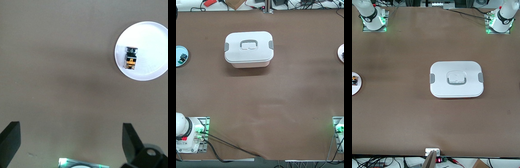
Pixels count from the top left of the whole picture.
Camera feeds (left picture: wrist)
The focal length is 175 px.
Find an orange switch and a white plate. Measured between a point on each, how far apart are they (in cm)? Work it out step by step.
Orange switch: pixel (131, 56), depth ≈ 52.4 cm
White plate: pixel (145, 50), depth ≈ 54.7 cm
Difference across the image ≈ 5.5 cm
Depth difference = 54.7 − 52.4 = 2.3 cm
Total distance = √(difference across the image² + depth difference²) = √(5.5² + 2.3²) = 6.0 cm
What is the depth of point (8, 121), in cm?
64.4
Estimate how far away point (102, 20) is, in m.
0.54
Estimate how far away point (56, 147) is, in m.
0.66
